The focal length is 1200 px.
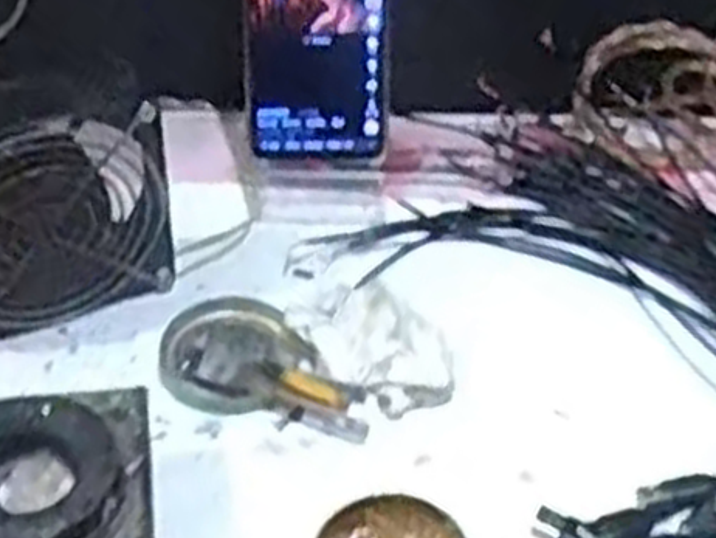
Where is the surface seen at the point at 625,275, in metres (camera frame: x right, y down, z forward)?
(0.138, 0.003, 0.621)

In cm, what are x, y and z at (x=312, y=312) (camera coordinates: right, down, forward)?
(-2.2, 2.1, 57.7)

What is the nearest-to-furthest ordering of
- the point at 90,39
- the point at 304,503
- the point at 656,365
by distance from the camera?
the point at 304,503, the point at 656,365, the point at 90,39

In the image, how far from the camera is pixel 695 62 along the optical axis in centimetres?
68.5

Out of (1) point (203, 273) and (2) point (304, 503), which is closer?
(2) point (304, 503)

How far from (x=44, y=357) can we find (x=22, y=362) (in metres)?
0.010

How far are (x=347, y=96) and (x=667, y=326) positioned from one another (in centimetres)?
20.6

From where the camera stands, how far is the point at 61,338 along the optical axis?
58.4cm

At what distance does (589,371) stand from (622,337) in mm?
29

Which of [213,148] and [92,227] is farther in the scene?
[213,148]

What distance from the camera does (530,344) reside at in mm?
585

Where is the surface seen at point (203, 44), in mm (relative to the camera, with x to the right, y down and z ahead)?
(-91, -133, 709)

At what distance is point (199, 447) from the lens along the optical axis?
54.1 cm

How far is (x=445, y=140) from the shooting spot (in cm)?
68.9

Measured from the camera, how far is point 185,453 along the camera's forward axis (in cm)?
53.8

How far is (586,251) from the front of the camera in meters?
0.635

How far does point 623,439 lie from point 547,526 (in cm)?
6.4

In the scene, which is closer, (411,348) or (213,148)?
(411,348)

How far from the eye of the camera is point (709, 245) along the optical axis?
0.637 metres

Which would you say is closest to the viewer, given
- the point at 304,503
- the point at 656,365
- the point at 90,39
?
the point at 304,503

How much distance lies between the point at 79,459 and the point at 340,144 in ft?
0.843

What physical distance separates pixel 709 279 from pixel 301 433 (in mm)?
230

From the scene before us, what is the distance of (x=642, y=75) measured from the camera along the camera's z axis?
2.293ft
